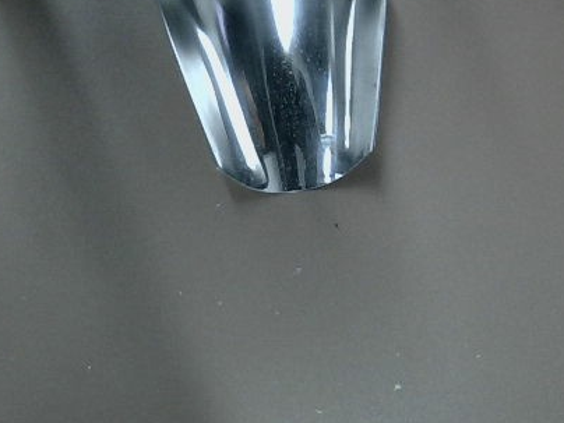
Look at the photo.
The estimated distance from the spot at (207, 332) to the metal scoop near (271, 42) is 13.3 cm.
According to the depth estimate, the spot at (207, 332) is 29.7 cm from the camera.
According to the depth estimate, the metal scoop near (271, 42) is 27.6 cm from the camera.
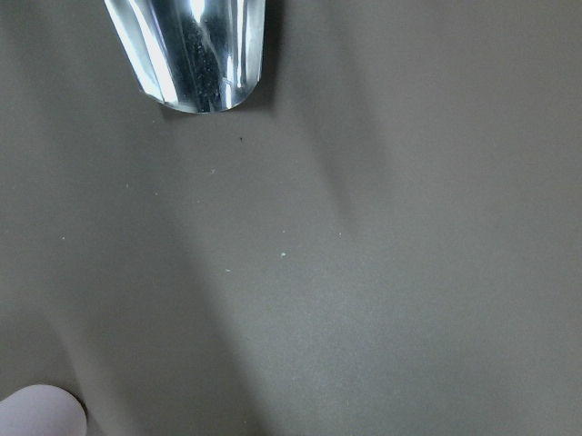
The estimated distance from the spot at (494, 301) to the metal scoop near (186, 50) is 25.7 cm.
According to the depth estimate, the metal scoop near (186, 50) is 24.2 cm from the camera.
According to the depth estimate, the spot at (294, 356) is 29.1 cm from the camera.
